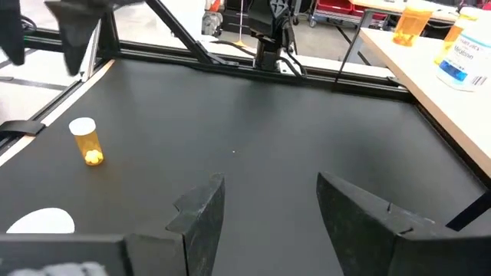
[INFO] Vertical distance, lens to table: 11 inches
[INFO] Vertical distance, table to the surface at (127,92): 0 inches
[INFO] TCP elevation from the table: 7 inches
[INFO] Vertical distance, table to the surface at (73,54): 6 inches
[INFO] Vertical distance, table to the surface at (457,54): 7 inches
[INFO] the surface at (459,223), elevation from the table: 4 inches
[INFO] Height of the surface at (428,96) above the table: 6 inches
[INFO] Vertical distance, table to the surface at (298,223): 0 inches
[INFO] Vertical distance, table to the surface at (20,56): 6 inches
